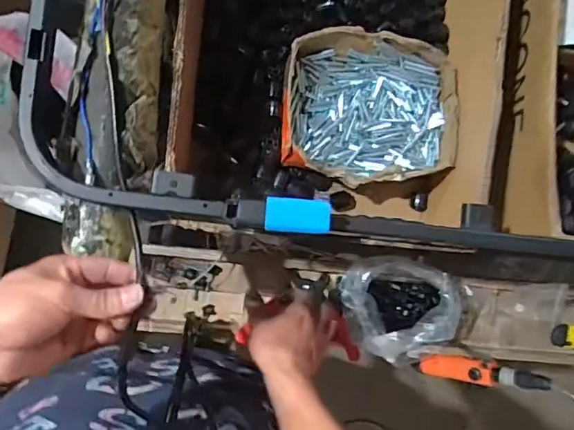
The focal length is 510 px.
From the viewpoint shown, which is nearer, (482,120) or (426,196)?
(482,120)

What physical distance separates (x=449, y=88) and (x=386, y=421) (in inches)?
43.16

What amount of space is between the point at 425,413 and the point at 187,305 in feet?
2.768

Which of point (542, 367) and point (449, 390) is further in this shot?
point (542, 367)

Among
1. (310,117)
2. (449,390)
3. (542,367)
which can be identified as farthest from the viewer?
(542,367)

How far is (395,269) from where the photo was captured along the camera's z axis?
768mm

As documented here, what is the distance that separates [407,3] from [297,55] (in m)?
0.172

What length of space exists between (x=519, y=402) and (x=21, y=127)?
1.722 metres

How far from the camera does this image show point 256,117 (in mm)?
618

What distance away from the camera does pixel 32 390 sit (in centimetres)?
70.2

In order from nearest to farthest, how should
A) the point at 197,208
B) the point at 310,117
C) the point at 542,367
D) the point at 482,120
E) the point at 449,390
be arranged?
the point at 197,208 < the point at 482,120 < the point at 310,117 < the point at 449,390 < the point at 542,367

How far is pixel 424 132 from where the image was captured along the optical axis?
2.000ft

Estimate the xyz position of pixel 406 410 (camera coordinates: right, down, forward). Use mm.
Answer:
(321, 522, 1376)

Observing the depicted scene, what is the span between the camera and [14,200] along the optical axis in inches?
25.67

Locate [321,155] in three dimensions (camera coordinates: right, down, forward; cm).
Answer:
(4.0, -7.0, 60.3)

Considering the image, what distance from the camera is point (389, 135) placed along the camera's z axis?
61.1 cm

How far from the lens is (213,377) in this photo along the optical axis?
77.3 cm

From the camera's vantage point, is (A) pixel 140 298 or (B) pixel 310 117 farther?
(B) pixel 310 117

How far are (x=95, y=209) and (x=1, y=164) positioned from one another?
9.82 inches

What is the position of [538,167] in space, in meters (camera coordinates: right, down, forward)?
(0.260, -0.049, 0.533)

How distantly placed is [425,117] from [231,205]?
0.297m

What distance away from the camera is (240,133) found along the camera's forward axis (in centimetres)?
62.3

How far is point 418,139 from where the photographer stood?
0.610 meters
